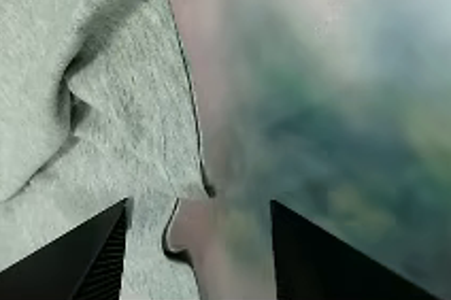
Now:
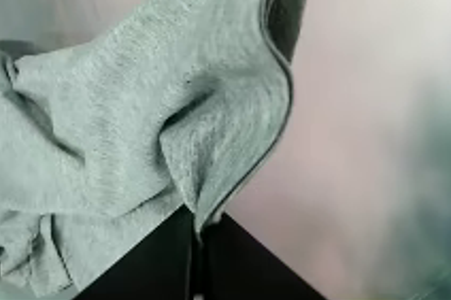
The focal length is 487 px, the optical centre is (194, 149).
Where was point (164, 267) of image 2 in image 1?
on the gripper
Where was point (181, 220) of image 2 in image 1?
on the gripper
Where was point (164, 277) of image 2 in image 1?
on the gripper
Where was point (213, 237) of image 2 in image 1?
on the gripper
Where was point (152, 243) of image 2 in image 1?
on the gripper
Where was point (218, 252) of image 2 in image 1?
on the gripper
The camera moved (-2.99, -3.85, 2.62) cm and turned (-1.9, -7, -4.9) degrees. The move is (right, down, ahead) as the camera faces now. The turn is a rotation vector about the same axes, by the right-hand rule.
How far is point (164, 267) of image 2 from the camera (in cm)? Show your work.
Same point in image 1: it moves with the camera, so can't triangulate
Depth by eye: about 11.4 cm
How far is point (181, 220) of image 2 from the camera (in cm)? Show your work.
Same point in image 1: it moves with the camera, so can't triangulate
Depth by eye: about 14.6 cm
